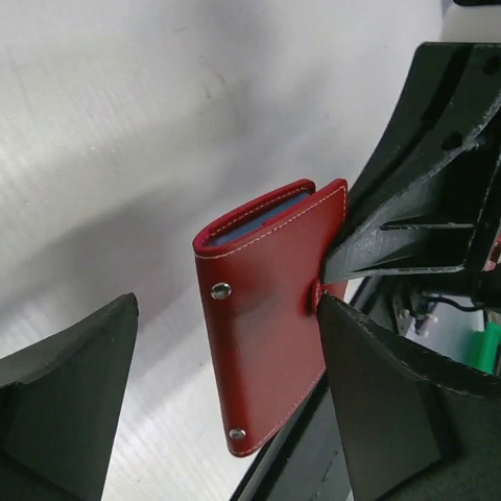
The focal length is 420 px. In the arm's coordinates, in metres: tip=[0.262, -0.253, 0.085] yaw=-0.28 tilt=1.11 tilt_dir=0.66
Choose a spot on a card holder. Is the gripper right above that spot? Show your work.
Card holder: at (265, 313)
Where the gripper would land: (222, 306)
Offset right in the picture ~ 0.015 m
Offset up in the picture ~ -0.004 m
Picture right, in the arm's axes = (cos(yaw), sin(yaw)) = (cos(-0.28), sin(-0.28)) = (0.961, -0.276)
Picture up, in the arm's axes = (-sin(yaw), cos(yaw)) = (0.276, 0.961)
Move = offset right * picture right + offset up * picture up = 0.015 * (0.961, -0.276) + (-0.004) * (0.276, 0.961) = (0.013, -0.008) m
Target = tip + move = (0.262, -0.253) + (0.013, -0.008) = (0.275, -0.261) m
Distance to move = sqrt(0.013**2 + (-0.008)**2) = 0.015 m
Lined up (within 0.02 m)? 0.015 < 0.02, so yes
